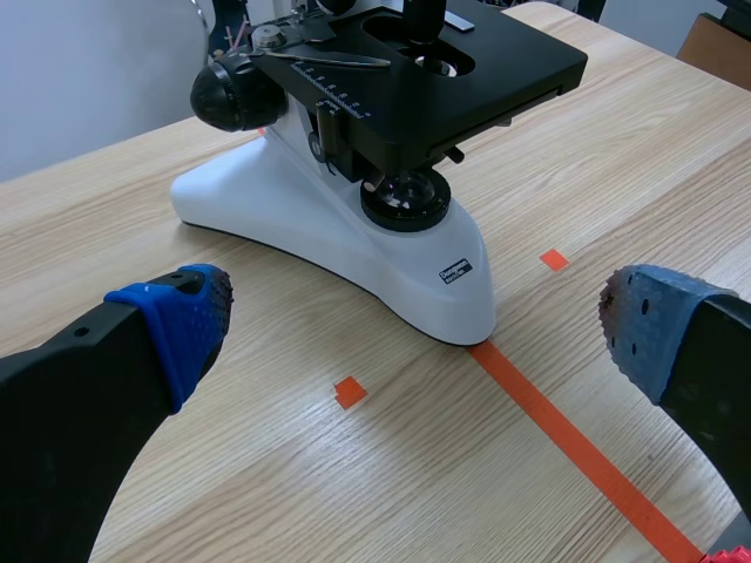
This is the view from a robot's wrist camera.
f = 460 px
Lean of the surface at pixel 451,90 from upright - 87 degrees
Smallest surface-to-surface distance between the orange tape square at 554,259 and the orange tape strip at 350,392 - 199 mm
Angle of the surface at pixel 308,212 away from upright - 61 degrees
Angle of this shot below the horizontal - 51 degrees
